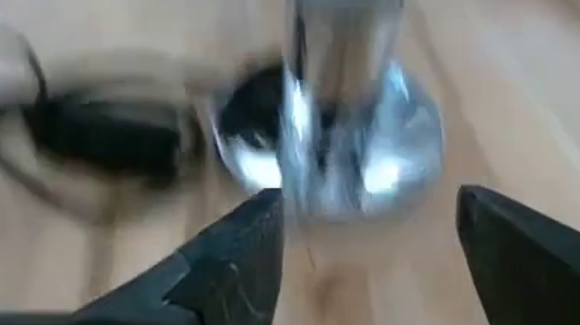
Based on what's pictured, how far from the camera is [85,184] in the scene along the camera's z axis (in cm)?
20.4

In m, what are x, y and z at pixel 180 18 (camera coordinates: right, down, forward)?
(-0.063, -0.084, 0.288)

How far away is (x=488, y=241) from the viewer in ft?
0.297

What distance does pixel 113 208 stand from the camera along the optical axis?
0.646ft

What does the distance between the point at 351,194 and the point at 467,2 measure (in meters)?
0.193

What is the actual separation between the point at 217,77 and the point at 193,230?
0.092 m

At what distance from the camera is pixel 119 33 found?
0.276 m

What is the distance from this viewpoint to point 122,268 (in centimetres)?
17.9

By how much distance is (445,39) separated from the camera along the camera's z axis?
0.932ft

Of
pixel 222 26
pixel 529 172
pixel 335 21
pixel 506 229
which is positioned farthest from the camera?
pixel 222 26

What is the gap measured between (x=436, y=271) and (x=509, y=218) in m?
0.101

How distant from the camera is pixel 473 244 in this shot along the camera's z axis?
3.86 inches

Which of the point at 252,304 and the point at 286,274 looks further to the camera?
the point at 286,274

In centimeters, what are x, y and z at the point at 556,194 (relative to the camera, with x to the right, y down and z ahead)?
(11.6, 1.4, 20.6)

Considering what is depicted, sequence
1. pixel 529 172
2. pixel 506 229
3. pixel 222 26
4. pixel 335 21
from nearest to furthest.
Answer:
pixel 506 229
pixel 335 21
pixel 529 172
pixel 222 26

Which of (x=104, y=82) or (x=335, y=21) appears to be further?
(x=104, y=82)

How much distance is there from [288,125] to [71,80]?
0.386 ft

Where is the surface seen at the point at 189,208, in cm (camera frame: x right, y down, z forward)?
(-3.9, 1.8, 19.8)

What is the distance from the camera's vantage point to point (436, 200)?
20.3cm

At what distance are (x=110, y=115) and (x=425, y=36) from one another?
0.602 feet

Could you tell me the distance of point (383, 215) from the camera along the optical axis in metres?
0.197

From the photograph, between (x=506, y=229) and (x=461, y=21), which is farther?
(x=461, y=21)

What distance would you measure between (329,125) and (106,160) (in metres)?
0.088
